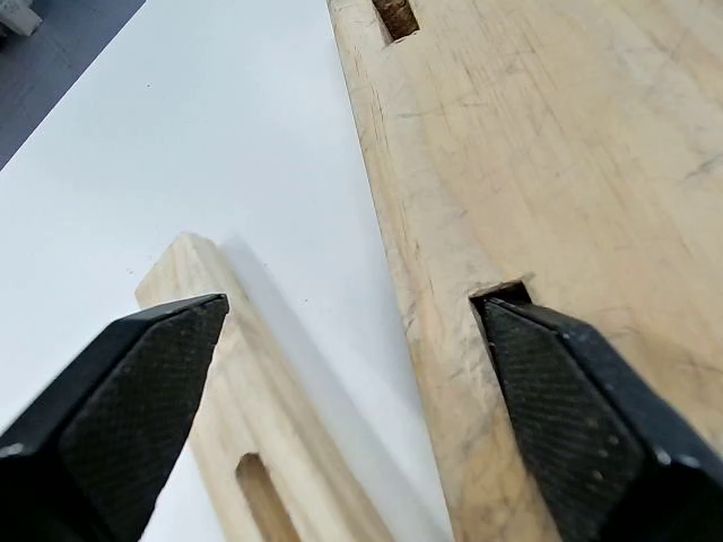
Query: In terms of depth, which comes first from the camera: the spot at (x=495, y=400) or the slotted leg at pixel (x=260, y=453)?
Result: spot at (x=495, y=400)
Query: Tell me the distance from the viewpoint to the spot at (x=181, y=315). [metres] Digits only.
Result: 0.079
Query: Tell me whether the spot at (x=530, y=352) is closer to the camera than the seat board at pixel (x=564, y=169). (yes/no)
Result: Yes.
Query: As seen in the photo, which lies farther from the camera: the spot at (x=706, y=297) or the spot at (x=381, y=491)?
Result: spot at (x=381, y=491)
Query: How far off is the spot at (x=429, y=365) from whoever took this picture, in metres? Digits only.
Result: 0.095
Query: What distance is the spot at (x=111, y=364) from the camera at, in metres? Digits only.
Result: 0.059
